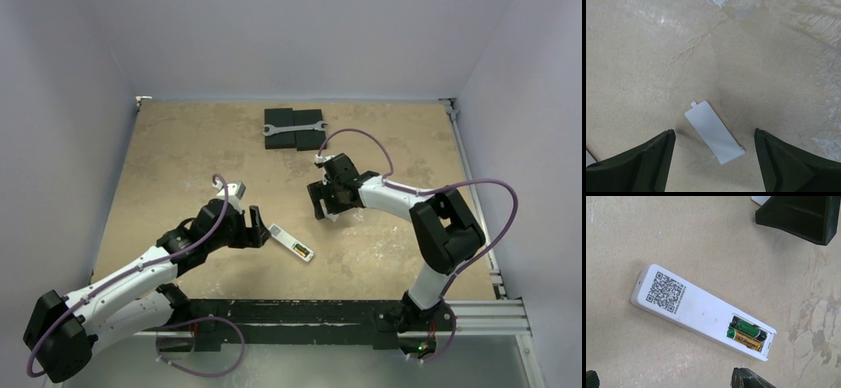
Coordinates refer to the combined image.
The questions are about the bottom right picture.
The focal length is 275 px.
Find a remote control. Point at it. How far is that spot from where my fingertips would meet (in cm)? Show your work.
Where the fingertips would meet: pixel (668, 372), depth: about 14.8 cm
Remote control: pixel (688, 306), depth: about 23.0 cm
Forward = object depth - fingertip depth = 23.0 - 14.8 = 8.2 cm
Right of the fingertips: about 1.3 cm
Down from the fingertips: about -4.2 cm
Total distance = sqrt(forward^2 + right^2 + down^2) = sqrt(8.2^2 + 1.3^2 + (-4.2)^2) = 9.3 cm
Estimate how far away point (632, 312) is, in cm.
23.1
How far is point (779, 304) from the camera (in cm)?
30.7
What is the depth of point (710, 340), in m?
0.267
